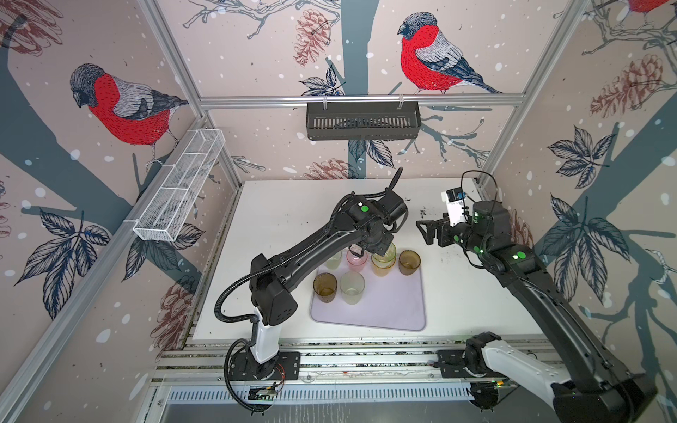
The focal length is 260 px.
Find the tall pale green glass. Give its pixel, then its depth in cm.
(352, 282), 81.4 cm
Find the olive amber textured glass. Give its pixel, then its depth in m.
(325, 286), 0.875 m
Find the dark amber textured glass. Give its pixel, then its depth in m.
(409, 261), 0.918 m
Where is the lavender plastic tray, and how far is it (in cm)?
(394, 301), 86.5 cm
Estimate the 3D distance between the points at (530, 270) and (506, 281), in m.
0.047
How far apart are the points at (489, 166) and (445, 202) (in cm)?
69.0
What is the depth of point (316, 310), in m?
0.850
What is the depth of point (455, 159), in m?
1.190
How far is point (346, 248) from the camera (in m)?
0.521
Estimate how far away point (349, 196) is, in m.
0.562
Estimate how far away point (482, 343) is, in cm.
64.7
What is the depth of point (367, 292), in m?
0.889
